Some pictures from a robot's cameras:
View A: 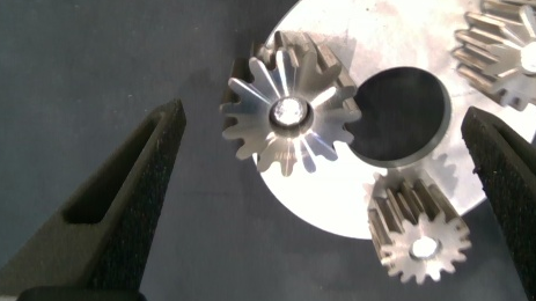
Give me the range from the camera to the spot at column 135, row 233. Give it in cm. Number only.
8.9
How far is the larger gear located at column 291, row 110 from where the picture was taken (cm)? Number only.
13.7
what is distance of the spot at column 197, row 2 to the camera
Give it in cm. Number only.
15.6
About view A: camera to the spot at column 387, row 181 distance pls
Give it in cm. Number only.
18.6
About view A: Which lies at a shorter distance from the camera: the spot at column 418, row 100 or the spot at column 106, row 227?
spot at column 106, row 227
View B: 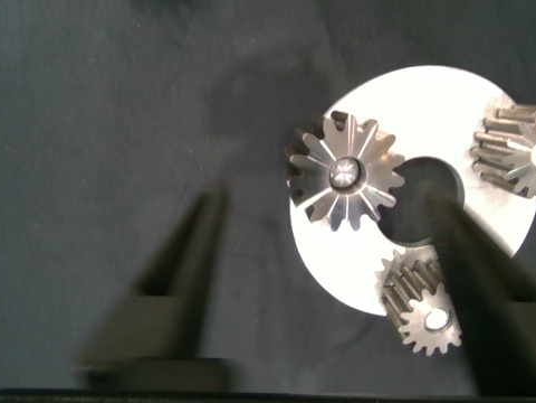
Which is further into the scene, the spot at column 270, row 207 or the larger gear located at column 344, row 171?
spot at column 270, row 207
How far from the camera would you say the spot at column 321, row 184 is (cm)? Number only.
15.3
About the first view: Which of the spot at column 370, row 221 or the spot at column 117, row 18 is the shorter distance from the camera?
spot at column 117, row 18
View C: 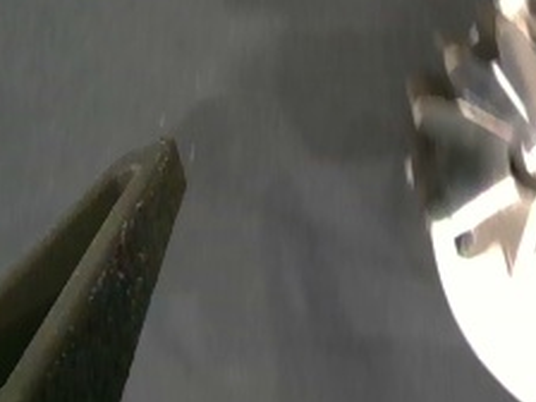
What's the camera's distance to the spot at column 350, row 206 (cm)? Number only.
17.7
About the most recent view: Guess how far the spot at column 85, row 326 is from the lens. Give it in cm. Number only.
9.3
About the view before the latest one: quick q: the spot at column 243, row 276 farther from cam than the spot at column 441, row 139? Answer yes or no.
yes
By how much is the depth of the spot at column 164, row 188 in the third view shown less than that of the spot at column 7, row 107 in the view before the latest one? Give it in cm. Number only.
6.0
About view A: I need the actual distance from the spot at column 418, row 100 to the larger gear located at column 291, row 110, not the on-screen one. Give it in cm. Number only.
7.3
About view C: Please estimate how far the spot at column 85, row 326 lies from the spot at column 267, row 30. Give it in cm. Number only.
9.0
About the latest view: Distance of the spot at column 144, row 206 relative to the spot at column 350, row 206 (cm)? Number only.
7.4
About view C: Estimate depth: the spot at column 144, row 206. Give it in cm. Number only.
11.2
